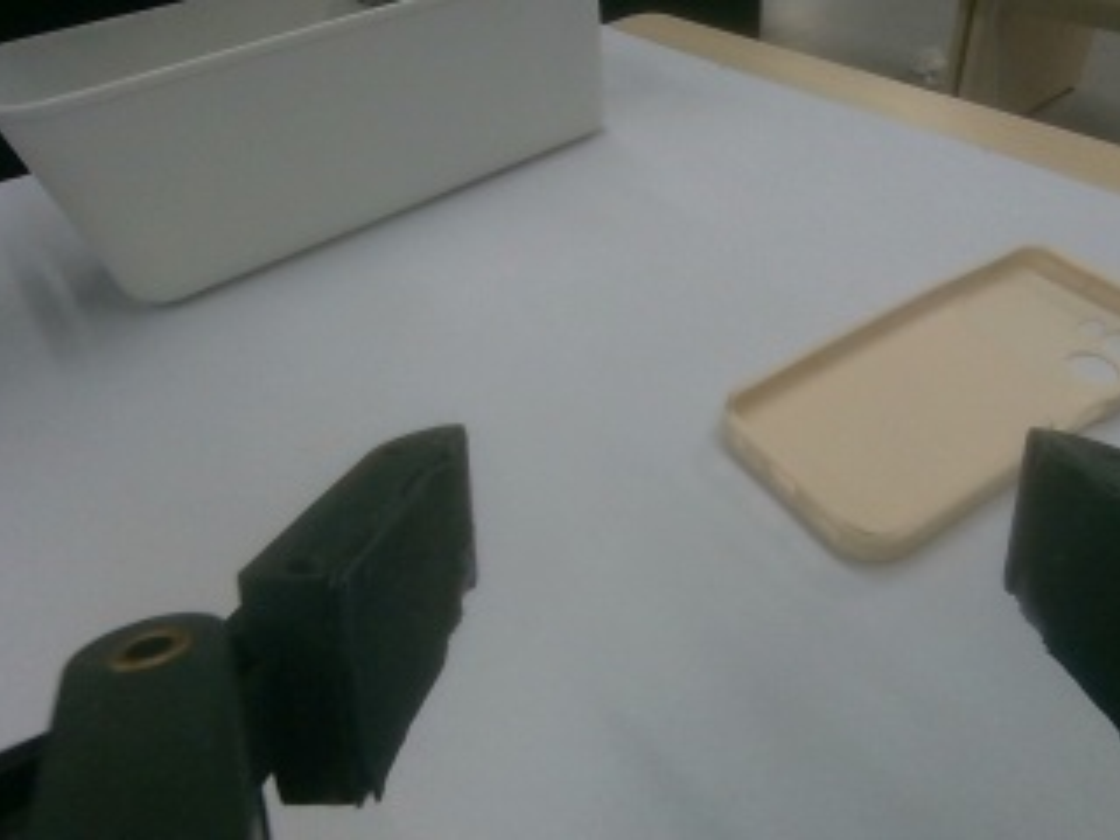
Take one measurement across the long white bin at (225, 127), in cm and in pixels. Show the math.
Real size ~ 25.5 cm
Opposite edges: (44, 182), (597, 53)
Size in the image = sqrt((597 - 44)**2 + (182 - 53)**2) = 568 px
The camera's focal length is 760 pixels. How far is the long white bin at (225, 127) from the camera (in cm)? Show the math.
Depth = focal length * real size / size in the image = 760 * 25.5 / 568 = 34.1 cm
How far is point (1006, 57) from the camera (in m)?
1.82
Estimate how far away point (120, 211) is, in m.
0.31
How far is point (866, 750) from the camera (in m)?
0.18
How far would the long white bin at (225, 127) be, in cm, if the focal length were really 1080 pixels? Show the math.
Depth = focal length * real size / size in the image = 1080 * 25.5 / 568 = 48.5 cm
